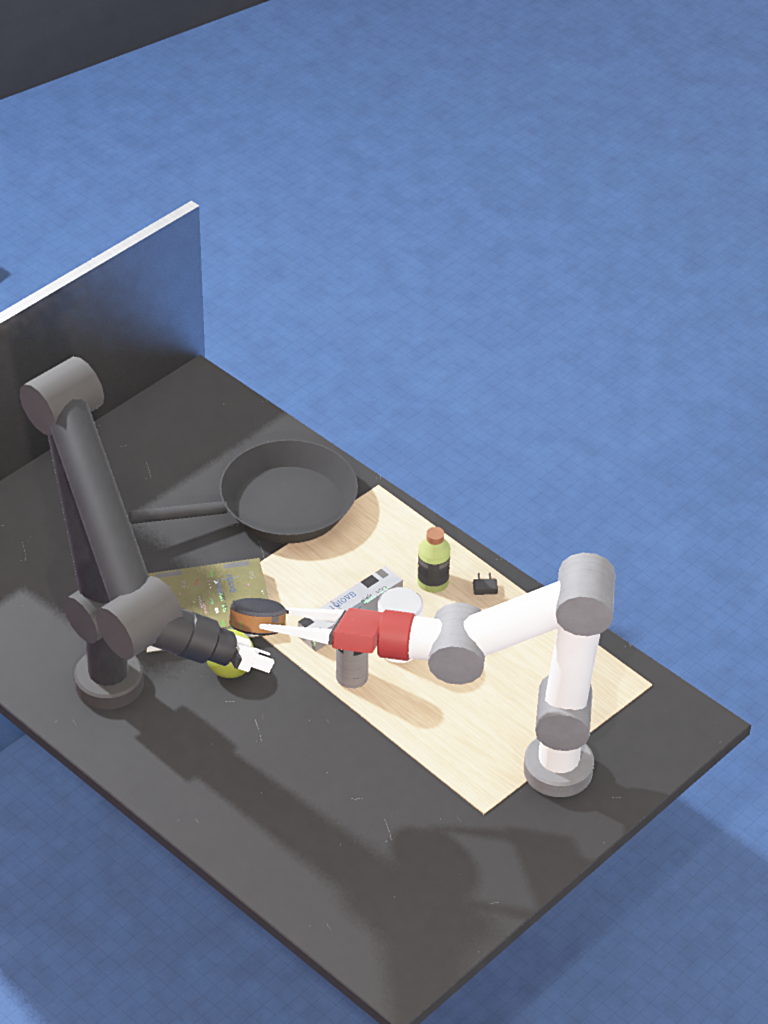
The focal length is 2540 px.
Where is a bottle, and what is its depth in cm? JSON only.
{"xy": [433, 561], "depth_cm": 424.0}
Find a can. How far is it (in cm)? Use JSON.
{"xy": [256, 615], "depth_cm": 380.0}
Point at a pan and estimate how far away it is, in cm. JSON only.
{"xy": [277, 492], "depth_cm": 445.5}
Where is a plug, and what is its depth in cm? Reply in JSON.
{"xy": [485, 586], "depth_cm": 428.5}
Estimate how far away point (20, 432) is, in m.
4.446
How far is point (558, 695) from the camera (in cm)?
384.9
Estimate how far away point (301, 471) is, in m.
4.495
